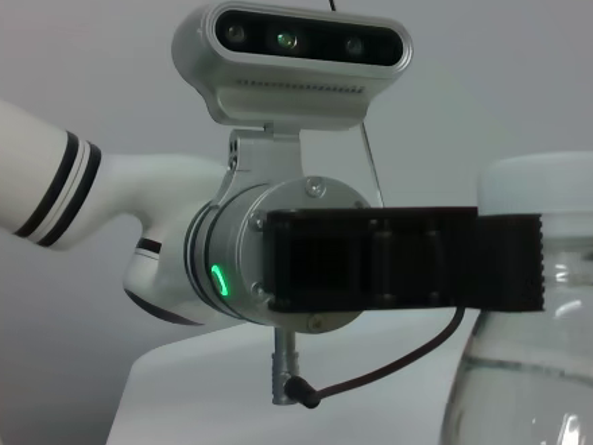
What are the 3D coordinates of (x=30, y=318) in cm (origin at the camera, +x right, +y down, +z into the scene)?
(-23.8, 8.6, 76.1)

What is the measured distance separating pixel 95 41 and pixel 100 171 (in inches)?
12.53

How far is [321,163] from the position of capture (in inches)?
29.30

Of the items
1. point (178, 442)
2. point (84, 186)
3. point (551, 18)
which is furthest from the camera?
point (551, 18)

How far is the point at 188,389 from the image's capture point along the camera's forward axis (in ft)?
2.183

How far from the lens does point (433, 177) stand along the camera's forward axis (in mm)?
754

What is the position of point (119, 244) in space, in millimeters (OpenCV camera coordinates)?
(-158, 20, 749)

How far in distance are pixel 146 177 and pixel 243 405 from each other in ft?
0.842

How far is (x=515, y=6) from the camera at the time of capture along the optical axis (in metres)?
0.705

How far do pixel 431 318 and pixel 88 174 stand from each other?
351 millimetres

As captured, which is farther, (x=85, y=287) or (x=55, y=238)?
(x=85, y=287)

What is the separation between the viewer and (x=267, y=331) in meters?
0.730

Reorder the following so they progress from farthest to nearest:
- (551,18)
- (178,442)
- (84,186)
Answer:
(551,18) > (178,442) > (84,186)

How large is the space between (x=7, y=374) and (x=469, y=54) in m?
0.510

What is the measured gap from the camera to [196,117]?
72.2 centimetres

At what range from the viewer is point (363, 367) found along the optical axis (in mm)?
622

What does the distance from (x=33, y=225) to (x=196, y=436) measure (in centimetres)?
24.7

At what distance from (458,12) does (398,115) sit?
104 mm

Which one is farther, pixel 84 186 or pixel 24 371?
pixel 24 371

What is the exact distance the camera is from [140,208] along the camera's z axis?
42.0 centimetres

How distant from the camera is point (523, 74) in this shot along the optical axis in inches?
28.56

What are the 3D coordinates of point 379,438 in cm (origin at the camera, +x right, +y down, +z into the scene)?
(5.4, 14.0, 52.7)
